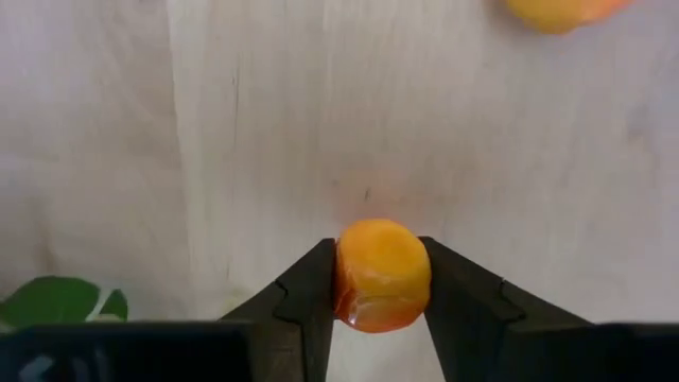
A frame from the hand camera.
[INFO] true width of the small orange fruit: 24 mm
